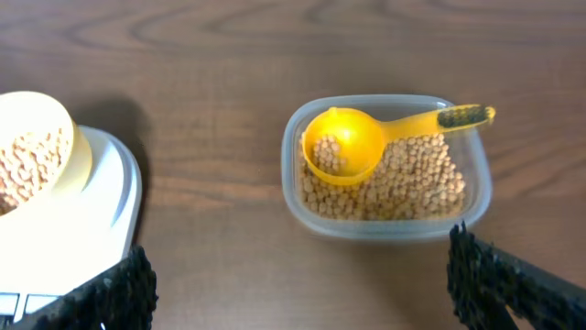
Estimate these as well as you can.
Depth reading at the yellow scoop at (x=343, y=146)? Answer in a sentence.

In this image, the depth of the yellow scoop at (x=343, y=146) is roughly 260 millimetres.

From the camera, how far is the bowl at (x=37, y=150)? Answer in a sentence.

From the lens, the bowl at (x=37, y=150) is about 269 millimetres away.

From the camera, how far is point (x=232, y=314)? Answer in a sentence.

In camera coordinates, point (x=232, y=314) has a depth of 261 millimetres.

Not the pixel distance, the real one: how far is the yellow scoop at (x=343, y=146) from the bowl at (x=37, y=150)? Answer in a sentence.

In the real scene, the yellow scoop at (x=343, y=146) and the bowl at (x=37, y=150) are separated by 278 millimetres, point to point.

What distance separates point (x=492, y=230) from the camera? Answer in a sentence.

In camera coordinates, point (x=492, y=230) has a depth of 279 millimetres.

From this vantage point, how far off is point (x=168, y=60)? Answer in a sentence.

From the lens, point (x=168, y=60) is about 379 millimetres away.

